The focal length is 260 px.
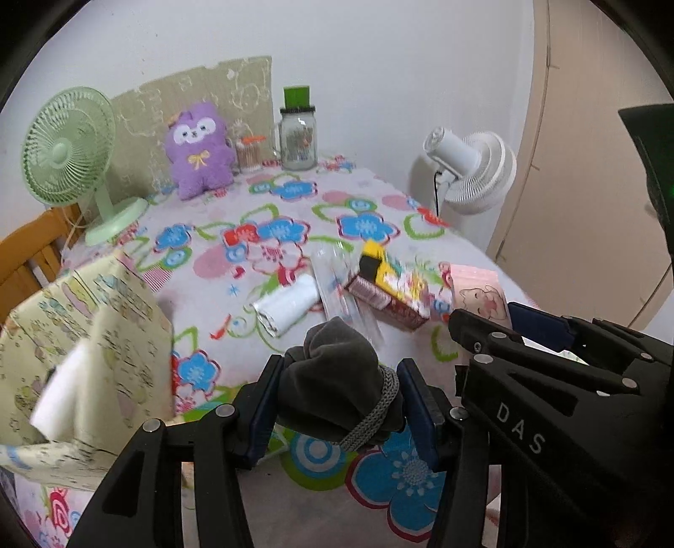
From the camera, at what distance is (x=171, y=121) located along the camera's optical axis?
0.37 metres

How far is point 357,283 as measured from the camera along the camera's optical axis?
0.19m

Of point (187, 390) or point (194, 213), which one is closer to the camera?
point (187, 390)

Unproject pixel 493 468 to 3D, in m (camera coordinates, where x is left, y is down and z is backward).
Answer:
(-0.110, 0.124, -0.128)

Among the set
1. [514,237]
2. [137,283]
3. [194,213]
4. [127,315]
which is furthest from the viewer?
[514,237]

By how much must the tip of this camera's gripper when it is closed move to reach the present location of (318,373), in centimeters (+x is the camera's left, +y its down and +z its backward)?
(0.7, -0.7, 4.3)

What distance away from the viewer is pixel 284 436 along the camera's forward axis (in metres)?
0.15

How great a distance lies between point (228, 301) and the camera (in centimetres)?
24.0

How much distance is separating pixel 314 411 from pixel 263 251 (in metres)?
0.24

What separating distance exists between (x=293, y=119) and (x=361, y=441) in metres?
0.53

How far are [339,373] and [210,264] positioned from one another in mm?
253

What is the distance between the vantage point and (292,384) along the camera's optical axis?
90 millimetres

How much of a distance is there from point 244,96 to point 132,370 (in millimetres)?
603

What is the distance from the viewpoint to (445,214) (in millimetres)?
994

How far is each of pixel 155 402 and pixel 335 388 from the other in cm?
13.5

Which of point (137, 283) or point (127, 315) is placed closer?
point (127, 315)

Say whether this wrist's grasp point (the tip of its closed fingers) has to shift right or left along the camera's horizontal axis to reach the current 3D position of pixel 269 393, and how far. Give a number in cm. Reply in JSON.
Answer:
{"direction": "left", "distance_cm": 2.5}

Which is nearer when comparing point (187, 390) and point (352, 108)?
point (187, 390)

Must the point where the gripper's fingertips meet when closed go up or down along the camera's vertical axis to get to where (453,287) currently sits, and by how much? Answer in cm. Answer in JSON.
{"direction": "up", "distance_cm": 4.0}

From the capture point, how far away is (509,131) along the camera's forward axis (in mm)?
770

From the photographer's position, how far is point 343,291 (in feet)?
0.69

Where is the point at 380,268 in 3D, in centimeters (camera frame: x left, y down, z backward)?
(-3.2, -2.1, -20.2)

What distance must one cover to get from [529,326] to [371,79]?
707 millimetres

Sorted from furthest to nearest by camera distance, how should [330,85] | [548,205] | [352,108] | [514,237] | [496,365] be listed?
[514,237] → [548,205] → [352,108] → [330,85] → [496,365]

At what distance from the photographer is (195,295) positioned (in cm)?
24.5

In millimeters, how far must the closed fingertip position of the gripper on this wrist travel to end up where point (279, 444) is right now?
64

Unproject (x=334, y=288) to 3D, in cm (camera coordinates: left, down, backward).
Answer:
(0.4, -0.5, -21.3)
